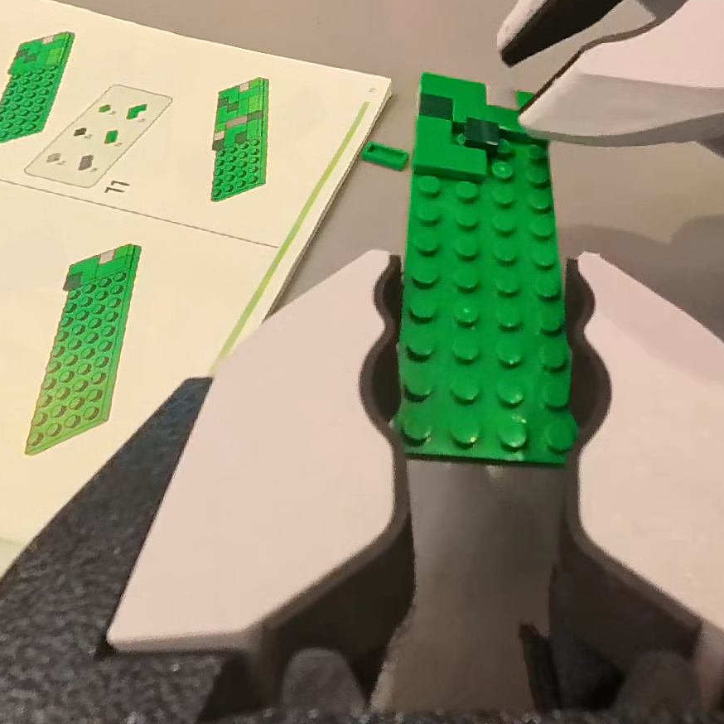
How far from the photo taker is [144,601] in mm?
72

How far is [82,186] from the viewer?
0.23 meters

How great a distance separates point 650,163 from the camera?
0.797 ft

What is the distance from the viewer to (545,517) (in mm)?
169

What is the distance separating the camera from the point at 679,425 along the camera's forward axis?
8.1 centimetres

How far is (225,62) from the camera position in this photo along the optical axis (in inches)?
10.77

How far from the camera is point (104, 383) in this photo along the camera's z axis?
193 millimetres
